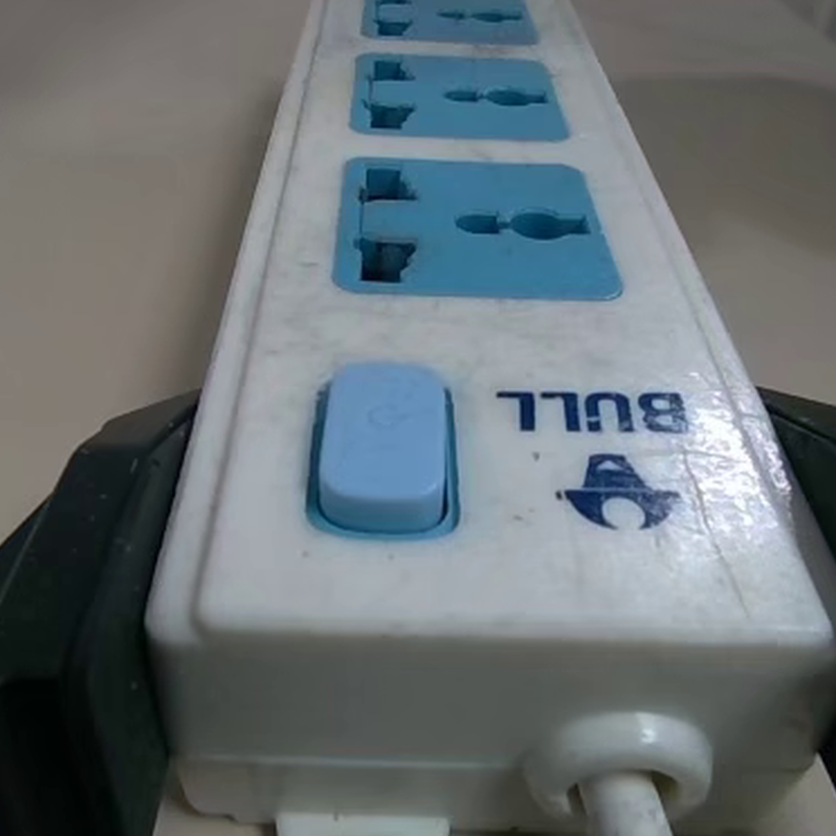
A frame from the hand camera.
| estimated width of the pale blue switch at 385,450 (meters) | 0.011 |
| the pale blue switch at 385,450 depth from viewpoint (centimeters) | 7.6 |
